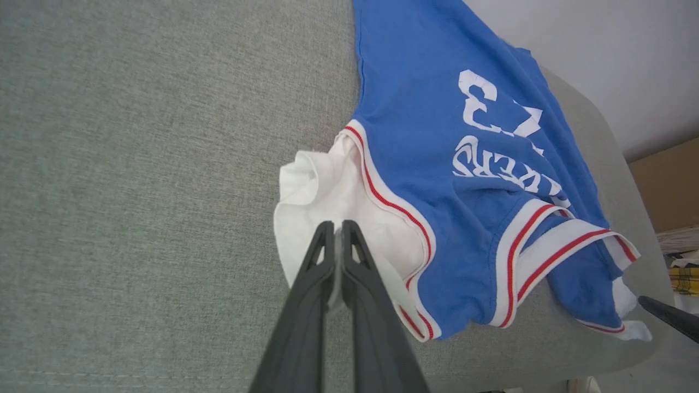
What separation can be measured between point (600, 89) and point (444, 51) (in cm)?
69.2

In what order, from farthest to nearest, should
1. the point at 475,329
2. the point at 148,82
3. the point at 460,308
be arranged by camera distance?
the point at 475,329, the point at 460,308, the point at 148,82

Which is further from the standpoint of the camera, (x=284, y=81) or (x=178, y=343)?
(x=284, y=81)

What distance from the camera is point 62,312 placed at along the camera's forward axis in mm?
120

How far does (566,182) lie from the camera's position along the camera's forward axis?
0.294m

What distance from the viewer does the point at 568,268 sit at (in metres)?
0.241

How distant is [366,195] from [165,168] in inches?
4.58

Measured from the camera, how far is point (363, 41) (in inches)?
9.11

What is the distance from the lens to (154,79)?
0.155 metres

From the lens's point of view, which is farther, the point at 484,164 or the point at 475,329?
the point at 484,164

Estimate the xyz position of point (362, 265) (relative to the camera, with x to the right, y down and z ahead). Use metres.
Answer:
(0.004, 0.023, 0.081)

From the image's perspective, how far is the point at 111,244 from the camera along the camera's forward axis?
131 millimetres

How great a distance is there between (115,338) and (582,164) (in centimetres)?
44.3

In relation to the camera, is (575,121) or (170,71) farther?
(575,121)

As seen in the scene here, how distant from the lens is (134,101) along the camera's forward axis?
0.484ft

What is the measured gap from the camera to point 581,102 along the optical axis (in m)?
0.489

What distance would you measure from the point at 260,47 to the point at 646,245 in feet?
1.926

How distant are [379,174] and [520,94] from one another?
0.826 ft

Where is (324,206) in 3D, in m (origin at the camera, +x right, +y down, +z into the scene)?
(-0.013, 0.010, 0.146)

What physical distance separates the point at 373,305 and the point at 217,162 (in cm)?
13.1

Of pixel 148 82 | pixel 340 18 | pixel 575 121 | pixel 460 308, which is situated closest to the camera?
pixel 148 82

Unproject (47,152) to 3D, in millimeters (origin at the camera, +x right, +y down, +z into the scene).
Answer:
(-149, -18, 127)

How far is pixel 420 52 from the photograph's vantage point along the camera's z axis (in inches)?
10.06
